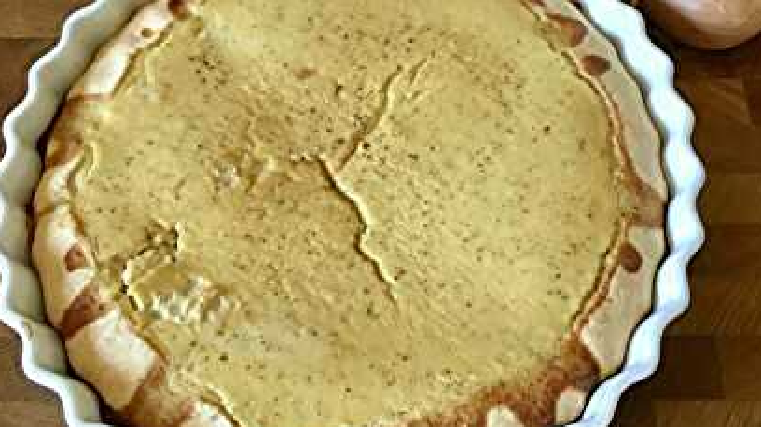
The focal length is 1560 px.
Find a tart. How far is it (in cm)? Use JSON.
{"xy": [351, 215], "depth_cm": 62.8}
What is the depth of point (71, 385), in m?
0.591
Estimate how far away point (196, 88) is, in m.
0.656
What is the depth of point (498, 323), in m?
0.605
